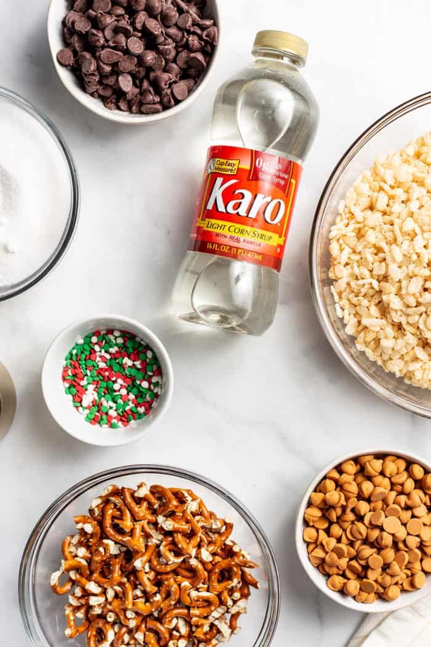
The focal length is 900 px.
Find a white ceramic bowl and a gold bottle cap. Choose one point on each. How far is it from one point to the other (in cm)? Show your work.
White ceramic bowl: pixel (65, 405), depth ≈ 60.9 cm
Gold bottle cap: pixel (283, 44), depth ≈ 56.7 cm
Difference across the image ≈ 27.3 cm
Depth difference = 60.9 - 56.7 = 4.2 cm
Total distance = √(difference across the image² + depth difference²) = √(27.3² + 4.2²) = 27.6 cm
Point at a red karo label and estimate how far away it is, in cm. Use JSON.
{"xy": [245, 206], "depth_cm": 57.6}
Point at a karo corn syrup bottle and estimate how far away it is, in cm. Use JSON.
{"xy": [248, 189], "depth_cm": 57.5}
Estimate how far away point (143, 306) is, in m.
0.634
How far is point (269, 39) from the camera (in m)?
0.568
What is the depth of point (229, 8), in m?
0.626
